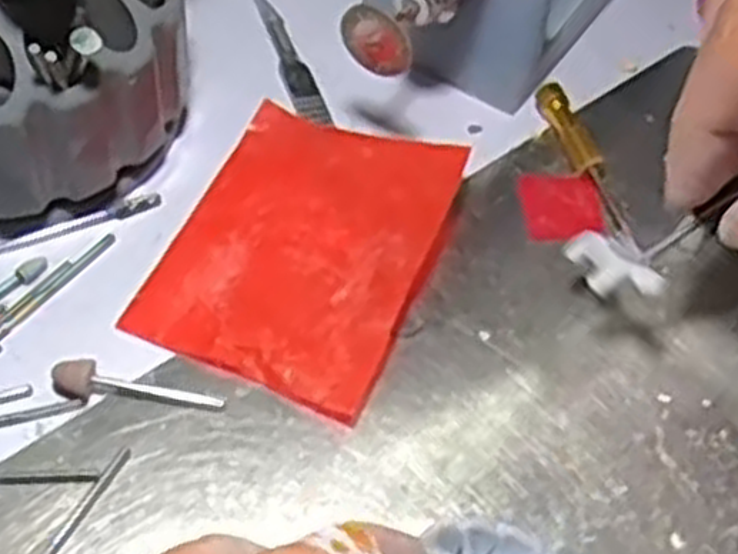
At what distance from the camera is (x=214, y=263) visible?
0.283 metres

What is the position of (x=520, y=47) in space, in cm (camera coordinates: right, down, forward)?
(4.4, -6.8, 31.9)

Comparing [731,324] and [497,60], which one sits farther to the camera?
[497,60]

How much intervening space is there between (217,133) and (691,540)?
0.551 feet

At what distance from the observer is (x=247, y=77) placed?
327mm

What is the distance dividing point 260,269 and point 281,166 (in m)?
0.037

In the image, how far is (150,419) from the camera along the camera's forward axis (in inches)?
9.99

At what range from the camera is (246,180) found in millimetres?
300

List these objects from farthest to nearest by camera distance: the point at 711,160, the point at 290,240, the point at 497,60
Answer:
the point at 497,60, the point at 290,240, the point at 711,160

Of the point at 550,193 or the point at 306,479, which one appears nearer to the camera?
the point at 306,479

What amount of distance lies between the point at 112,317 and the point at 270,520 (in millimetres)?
68

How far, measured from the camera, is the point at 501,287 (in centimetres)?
28.8

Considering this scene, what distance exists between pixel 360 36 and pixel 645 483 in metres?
0.134

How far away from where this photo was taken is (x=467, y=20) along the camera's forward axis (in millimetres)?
317

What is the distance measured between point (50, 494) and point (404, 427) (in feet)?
0.277

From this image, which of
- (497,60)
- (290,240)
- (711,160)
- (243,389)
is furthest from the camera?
(497,60)

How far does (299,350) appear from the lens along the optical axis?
26.3 centimetres

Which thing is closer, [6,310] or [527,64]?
[6,310]

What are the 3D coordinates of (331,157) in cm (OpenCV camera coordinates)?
(-1.1, -3.4, 30.2)

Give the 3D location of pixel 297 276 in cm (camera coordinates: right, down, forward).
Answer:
(-1.9, 0.0, 27.8)

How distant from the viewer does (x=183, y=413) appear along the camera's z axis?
10.05 inches

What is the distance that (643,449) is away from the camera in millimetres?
262

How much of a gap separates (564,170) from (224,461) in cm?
13.3
